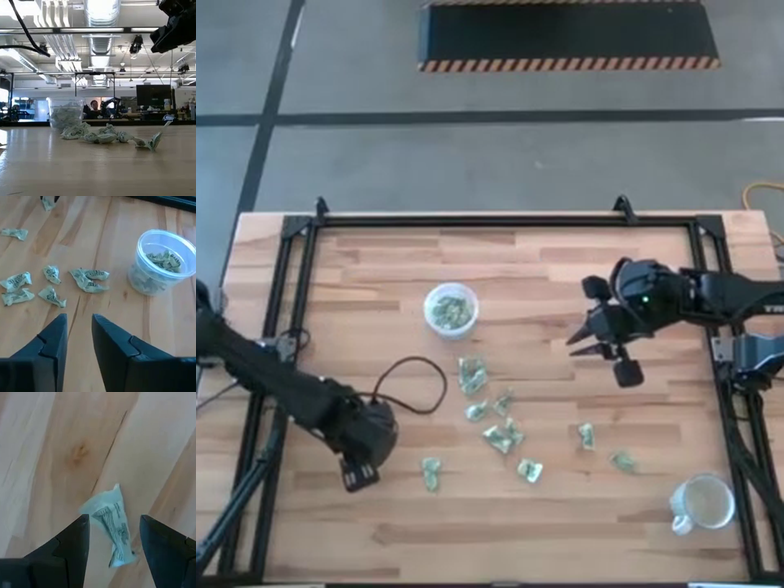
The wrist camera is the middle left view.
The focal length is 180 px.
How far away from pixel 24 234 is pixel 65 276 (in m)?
0.145

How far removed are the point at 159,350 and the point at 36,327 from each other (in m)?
0.238

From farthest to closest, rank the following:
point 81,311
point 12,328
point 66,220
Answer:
1. point 66,220
2. point 81,311
3. point 12,328

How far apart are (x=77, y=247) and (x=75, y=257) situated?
0.031m

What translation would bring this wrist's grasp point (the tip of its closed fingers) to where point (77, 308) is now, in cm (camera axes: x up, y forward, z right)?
(-0.8, 19.9, -2.7)

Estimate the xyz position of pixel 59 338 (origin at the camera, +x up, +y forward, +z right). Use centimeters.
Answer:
(-1.8, 7.2, -1.6)

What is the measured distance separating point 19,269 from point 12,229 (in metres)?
0.118

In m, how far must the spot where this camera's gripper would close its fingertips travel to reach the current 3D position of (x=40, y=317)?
0.194

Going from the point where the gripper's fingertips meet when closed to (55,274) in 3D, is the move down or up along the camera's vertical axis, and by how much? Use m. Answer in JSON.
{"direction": "up", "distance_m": 0.056}

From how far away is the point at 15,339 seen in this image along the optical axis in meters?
0.253

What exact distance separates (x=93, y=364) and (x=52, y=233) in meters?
0.295

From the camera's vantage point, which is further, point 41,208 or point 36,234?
point 41,208

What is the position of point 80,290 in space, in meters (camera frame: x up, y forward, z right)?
(0.007, 0.331, -0.034)

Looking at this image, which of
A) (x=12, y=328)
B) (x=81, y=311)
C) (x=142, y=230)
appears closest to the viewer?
(x=12, y=328)

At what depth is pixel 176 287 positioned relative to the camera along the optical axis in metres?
0.393

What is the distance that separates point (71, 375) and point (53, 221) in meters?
0.348

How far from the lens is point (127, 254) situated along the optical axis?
0.415 meters

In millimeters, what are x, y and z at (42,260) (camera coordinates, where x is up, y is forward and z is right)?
(68, 347, -112)

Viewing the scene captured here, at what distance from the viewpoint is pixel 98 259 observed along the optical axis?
1.265 ft

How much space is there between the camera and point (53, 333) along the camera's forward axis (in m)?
0.075

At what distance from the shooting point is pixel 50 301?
29.8cm

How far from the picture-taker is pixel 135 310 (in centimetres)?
33.7

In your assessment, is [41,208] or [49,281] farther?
[41,208]

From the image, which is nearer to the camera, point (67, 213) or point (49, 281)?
point (49, 281)

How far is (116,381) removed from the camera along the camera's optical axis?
73 millimetres

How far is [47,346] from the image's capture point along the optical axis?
0.065 meters

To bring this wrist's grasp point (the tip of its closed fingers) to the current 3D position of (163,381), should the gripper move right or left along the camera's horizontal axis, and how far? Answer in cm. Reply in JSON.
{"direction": "right", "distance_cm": 2.4}
